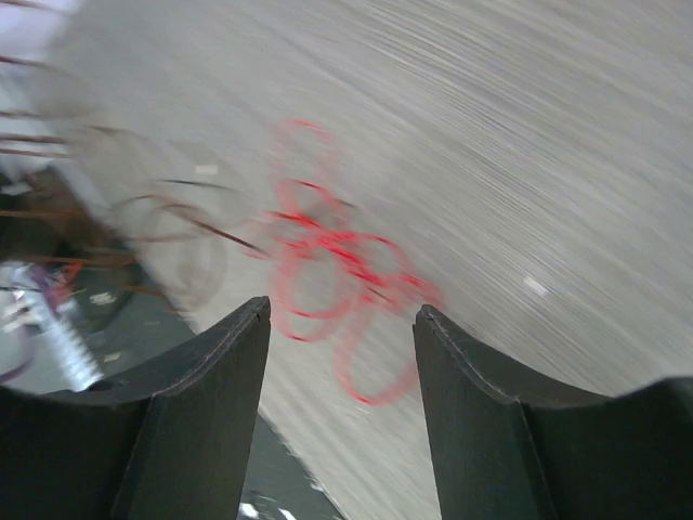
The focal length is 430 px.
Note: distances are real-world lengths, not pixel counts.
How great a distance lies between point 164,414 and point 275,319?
254 mm

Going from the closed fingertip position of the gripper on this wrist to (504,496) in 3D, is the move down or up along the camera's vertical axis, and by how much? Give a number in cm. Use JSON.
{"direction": "down", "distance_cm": 2.2}

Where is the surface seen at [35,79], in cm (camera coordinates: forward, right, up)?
(49.9, -37.2, 21.4)

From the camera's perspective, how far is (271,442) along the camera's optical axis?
0.302 m

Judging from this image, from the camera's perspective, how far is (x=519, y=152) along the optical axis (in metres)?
0.269

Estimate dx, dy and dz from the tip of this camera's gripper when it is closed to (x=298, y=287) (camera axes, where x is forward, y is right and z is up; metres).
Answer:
(0.165, -0.034, -0.003)

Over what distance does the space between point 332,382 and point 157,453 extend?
23.6cm

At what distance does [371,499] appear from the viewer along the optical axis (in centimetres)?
26.8

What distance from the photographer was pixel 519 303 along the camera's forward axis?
0.255m

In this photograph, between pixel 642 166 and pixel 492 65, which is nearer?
pixel 642 166

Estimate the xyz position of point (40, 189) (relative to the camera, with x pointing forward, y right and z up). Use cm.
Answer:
(44.8, -32.8, 7.5)

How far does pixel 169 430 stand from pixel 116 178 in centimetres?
41.4

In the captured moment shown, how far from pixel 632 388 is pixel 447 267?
0.120 metres

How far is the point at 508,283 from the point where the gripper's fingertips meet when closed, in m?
0.149

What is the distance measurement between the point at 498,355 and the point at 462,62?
0.849 ft

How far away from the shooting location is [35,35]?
0.526m

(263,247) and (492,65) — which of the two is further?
(263,247)

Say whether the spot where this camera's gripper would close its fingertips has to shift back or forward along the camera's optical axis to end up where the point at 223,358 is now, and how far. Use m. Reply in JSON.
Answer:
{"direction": "back", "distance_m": 0.054}

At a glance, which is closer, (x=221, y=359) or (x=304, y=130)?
(x=221, y=359)

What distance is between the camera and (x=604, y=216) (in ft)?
0.801

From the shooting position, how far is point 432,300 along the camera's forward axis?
0.901 feet

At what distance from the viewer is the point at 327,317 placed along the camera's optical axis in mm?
301

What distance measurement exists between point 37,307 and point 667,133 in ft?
1.776

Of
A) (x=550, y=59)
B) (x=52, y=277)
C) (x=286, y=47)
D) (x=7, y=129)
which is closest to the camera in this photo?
(x=550, y=59)

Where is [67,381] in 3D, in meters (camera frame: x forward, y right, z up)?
(0.389, -0.260, -0.113)

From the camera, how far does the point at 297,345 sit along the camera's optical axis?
0.307 meters

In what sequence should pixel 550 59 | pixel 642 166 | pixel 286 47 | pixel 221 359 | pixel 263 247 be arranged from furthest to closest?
pixel 286 47 → pixel 263 247 → pixel 550 59 → pixel 642 166 → pixel 221 359
